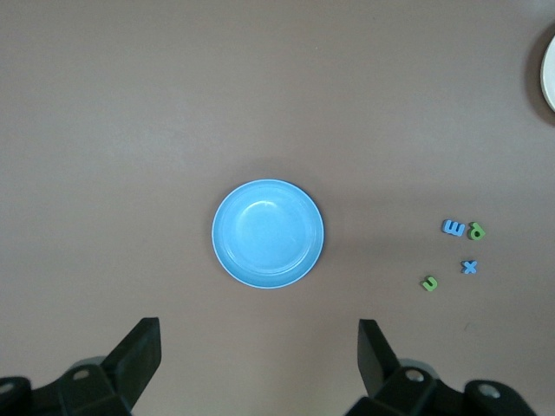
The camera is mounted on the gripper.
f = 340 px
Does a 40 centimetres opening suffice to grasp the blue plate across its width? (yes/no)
yes
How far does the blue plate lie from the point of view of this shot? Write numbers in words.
sixty-two centimetres
